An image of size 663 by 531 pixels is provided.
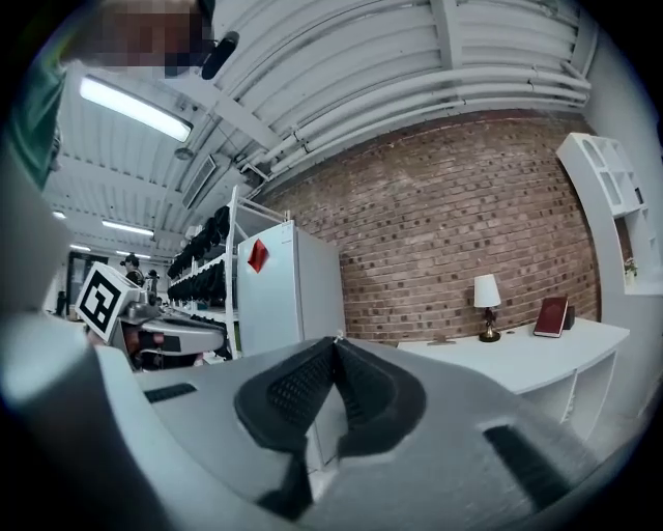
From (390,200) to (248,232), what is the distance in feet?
4.720

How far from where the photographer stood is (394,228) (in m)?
1.108

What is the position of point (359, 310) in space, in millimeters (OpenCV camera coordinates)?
(197, 383, 1152)

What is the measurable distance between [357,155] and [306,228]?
890 millimetres

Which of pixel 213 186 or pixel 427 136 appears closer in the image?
pixel 427 136

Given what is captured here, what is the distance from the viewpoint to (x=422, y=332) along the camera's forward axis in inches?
36.13

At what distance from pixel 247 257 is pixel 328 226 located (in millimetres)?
752

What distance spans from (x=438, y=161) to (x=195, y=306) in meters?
2.683

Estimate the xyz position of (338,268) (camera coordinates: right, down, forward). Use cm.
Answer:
(3.1, 5.9, 118.5)

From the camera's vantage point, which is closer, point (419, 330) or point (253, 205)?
point (419, 330)

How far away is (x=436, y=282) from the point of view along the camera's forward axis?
922 millimetres

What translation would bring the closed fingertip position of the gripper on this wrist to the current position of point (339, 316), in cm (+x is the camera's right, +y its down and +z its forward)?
(4.3, 34.1, 94.7)

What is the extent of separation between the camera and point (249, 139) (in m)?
1.460

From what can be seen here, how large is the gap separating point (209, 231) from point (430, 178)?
177.8cm

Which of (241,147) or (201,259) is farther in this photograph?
(241,147)

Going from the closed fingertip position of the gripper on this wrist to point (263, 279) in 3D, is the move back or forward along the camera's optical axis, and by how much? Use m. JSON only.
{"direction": "forward", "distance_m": 0.694}

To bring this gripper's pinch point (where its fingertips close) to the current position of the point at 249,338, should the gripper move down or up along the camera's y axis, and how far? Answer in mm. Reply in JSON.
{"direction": "down", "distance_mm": 420}

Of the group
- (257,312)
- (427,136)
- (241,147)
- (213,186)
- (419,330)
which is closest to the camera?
(257,312)

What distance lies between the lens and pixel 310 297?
800mm

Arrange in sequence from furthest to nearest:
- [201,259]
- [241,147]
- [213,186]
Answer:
[213,186] > [241,147] > [201,259]

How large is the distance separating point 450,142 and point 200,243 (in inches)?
91.95

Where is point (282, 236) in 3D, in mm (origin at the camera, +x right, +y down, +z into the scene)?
(-264, -119, 771)

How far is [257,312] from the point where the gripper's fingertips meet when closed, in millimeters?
847

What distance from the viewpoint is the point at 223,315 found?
897mm

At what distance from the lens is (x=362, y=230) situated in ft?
4.046

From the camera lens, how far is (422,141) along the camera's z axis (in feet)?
3.465

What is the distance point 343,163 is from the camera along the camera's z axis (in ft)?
4.652
